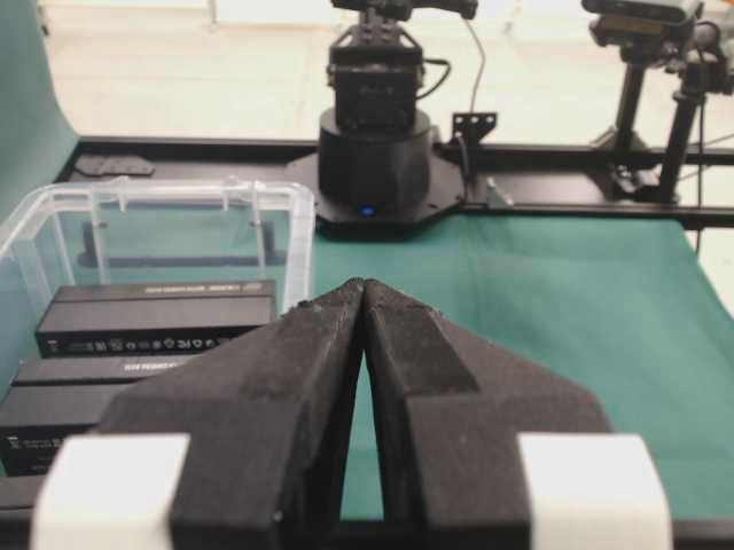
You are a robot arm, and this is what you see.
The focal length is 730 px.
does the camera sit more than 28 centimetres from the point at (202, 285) yes
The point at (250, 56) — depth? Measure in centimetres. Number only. 396.0
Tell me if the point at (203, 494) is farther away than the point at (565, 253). no
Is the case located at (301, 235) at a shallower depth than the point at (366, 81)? yes
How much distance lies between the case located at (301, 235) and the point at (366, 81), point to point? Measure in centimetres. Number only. 36.5
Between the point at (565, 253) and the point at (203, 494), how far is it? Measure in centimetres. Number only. 73.4
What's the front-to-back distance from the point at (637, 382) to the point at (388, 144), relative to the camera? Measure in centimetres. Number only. 19.7
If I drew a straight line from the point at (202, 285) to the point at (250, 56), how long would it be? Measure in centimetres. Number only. 368.6
